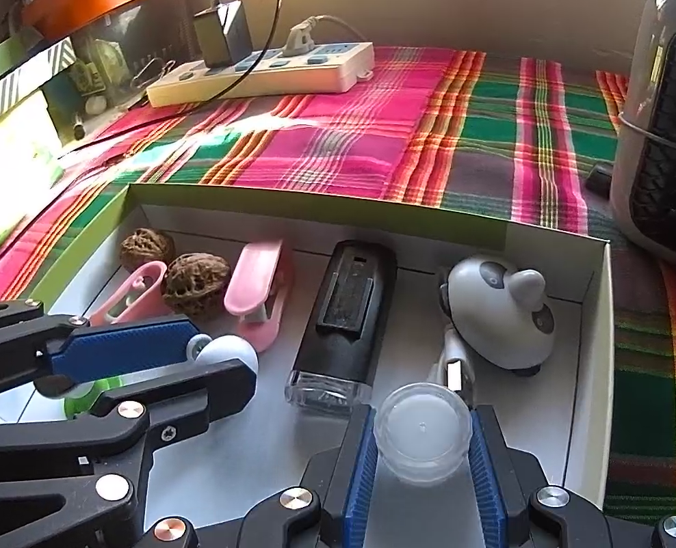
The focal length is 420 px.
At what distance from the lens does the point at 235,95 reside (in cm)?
38.1

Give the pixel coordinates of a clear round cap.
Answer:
(422, 432)

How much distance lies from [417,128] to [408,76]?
11.1 centimetres

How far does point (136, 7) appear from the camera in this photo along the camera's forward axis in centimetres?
44.8

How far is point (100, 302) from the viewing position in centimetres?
20.6

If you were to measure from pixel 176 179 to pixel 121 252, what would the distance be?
0.102 m

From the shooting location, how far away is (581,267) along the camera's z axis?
0.135m

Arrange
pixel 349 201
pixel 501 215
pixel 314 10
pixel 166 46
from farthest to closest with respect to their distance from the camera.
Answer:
pixel 166 46 > pixel 314 10 > pixel 501 215 > pixel 349 201

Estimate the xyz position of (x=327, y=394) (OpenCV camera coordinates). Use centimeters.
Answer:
(-0.4, 3.7, 12.6)

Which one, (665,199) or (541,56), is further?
(541,56)

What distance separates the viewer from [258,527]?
6.9cm

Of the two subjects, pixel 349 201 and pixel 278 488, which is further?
pixel 349 201

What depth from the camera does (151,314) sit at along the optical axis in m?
0.180

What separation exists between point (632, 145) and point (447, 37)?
38.2 centimetres

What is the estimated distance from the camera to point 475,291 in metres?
0.132

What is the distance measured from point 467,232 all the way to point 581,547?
0.116 meters

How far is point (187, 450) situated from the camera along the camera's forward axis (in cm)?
14.0

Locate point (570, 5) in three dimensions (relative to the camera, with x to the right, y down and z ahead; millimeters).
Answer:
(234, -307, 342)
